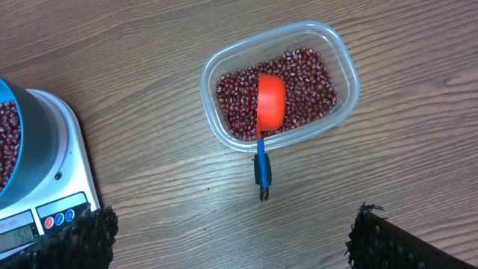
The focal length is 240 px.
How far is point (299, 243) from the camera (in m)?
0.30
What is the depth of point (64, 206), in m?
0.31
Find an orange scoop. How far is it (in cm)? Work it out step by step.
Location: (271, 94)
Opposite edges: (270, 130), (273, 75)
Size in pixels = √((273 - 270)² + (130 - 75)²) = 55 px
Real size ≈ 5.8 cm
Depth = focal length × real size / size in pixels = 240 × 5.8 / 55 = 25.3 cm
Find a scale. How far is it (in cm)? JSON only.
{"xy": [62, 196], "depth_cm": 30.6}
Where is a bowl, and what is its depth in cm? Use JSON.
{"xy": [312, 34], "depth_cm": 26.6}
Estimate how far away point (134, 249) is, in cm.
31.3
